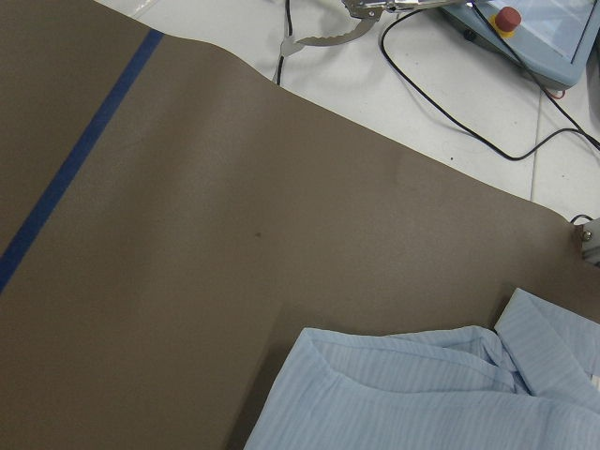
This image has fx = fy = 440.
Input: What's the distance to point (x=472, y=260) from the camera position? Give it in meters. No need to be exact.
Output: 0.32 m
Input: Estimate the distance that separates point (x=110, y=405) and point (x=562, y=368). Give it in meters. No need to be exact.
Output: 0.29 m
Input: How far into the scene is point (x=562, y=368), counting from the camera? Give it in meters. No need to be exact.
Output: 0.30 m
Input: In the actual world, point (x=468, y=276) is how far from point (x=76, y=390)? Give it in meters. No need to be exact.
Output: 0.26 m
Input: Point (x=110, y=405) closer than point (x=468, y=276)? Write 1 for yes and 0 for no.
Output: 1
Input: Next, the distance between point (x=42, y=48) and point (x=472, y=260). Give it in meters. No need to be exact.
Output: 0.33 m
